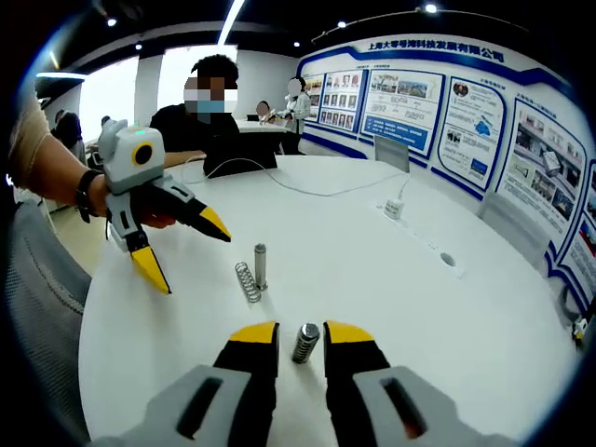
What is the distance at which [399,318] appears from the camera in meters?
0.197

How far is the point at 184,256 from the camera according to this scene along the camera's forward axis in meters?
0.233

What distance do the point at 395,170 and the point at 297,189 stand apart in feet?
2.287

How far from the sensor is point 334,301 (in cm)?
21.4

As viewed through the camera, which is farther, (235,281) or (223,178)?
(223,178)

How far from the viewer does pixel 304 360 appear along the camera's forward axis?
14.2cm

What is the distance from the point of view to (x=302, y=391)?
0.124 metres

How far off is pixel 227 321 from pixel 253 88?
474.8 centimetres

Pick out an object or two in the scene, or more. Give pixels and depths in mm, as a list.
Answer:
- bare metal pin [261,264]: 192 mm
- loose spring [245,280]: 214 mm

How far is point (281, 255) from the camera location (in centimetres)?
26.8

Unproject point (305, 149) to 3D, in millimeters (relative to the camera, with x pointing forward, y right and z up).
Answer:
(3919, 89, 1710)

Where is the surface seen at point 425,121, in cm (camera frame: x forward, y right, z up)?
(161.3, 136.7, 120.4)

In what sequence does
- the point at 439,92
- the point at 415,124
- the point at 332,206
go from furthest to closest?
the point at 415,124 → the point at 439,92 → the point at 332,206

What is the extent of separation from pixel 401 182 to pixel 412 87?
1924 millimetres

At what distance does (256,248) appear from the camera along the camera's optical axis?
0.184 metres

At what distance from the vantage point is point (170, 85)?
8.190ft

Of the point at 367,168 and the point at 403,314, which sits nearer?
the point at 403,314

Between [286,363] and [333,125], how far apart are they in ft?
11.495
